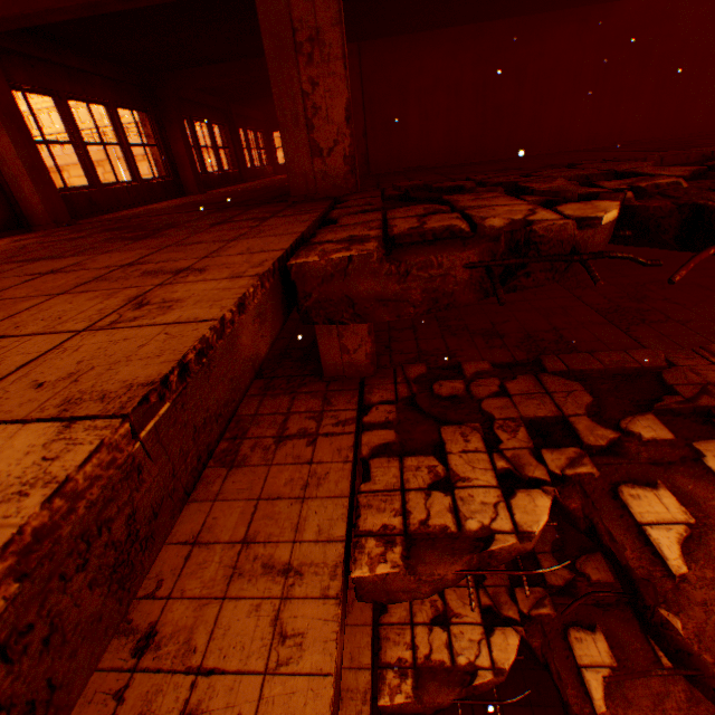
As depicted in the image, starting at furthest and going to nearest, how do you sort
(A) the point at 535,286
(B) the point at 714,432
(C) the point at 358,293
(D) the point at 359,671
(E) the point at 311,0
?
(D) the point at 359,671
(B) the point at 714,432
(E) the point at 311,0
(A) the point at 535,286
(C) the point at 358,293

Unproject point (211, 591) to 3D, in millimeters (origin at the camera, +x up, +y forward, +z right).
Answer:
(-2248, 3434, -1400)

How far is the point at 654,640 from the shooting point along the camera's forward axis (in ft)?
9.70

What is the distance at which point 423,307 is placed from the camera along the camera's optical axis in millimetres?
2062

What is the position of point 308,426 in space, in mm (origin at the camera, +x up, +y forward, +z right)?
(-1043, 5426, -738)

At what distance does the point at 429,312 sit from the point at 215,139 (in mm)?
13214

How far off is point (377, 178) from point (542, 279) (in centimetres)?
669

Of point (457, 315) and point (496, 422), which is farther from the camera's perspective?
point (457, 315)

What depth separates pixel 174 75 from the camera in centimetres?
848

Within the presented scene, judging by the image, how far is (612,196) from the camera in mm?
2492

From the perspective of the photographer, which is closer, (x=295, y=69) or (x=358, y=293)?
(x=358, y=293)

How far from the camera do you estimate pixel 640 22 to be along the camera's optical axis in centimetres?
760

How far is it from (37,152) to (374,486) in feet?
22.0

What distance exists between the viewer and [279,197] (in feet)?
20.2

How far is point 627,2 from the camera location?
746 cm

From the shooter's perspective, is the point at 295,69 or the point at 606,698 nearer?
the point at 295,69

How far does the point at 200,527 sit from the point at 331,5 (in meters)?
6.09

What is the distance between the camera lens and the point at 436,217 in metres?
2.56

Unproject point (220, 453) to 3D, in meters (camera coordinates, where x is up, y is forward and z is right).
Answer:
(-1.37, 5.12, -1.96)

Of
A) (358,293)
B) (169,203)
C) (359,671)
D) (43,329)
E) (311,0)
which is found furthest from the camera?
(169,203)

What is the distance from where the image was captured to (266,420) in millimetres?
5660

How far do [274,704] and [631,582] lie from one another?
3.14 m

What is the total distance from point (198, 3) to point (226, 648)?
26.3 ft
